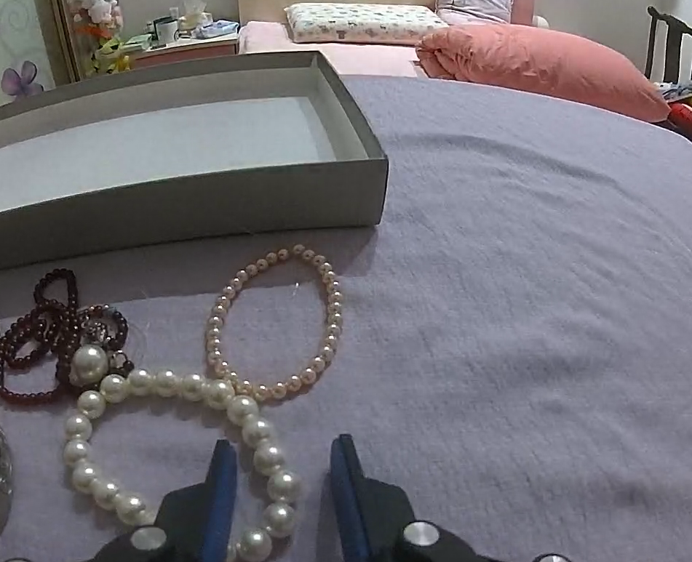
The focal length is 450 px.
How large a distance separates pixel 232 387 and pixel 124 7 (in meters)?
2.28

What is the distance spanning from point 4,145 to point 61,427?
0.31 meters

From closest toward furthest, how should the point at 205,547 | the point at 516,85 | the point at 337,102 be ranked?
the point at 205,547
the point at 337,102
the point at 516,85

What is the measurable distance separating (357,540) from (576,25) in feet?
9.39

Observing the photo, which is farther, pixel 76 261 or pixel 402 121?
pixel 402 121

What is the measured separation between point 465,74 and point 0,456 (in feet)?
4.11

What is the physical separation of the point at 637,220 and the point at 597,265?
3.25 inches

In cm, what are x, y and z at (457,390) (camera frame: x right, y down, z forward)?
(3.8, 3.5, 14.4)

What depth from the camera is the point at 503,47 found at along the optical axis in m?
1.03

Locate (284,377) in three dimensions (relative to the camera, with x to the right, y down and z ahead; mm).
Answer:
(-20, 32, 144)

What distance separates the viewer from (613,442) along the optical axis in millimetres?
131

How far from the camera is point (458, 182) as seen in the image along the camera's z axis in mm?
246

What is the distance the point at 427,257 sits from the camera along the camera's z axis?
0.639 feet

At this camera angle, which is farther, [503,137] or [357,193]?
[503,137]

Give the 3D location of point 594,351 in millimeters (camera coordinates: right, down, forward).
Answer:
(103, 25, 161)

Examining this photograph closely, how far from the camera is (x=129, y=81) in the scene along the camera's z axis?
0.31 m

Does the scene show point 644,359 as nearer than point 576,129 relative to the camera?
Yes

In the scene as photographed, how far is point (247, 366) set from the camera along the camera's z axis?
146 millimetres

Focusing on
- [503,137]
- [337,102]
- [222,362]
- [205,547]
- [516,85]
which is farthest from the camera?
[516,85]

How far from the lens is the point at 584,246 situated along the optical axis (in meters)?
0.21

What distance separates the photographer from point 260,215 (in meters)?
0.19

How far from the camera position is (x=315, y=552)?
0.10 metres

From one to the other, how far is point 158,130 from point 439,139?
0.19 m
